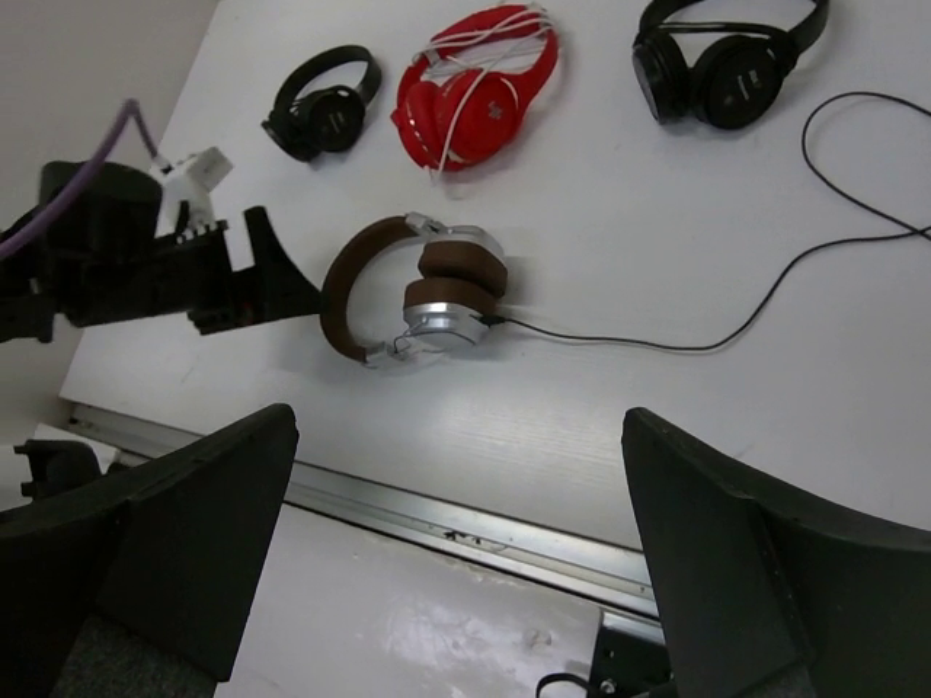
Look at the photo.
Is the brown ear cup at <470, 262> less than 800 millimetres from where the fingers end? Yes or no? yes
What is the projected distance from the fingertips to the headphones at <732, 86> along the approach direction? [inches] around 14.1 inches
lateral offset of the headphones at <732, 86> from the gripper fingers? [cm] right 20.2 centimetres
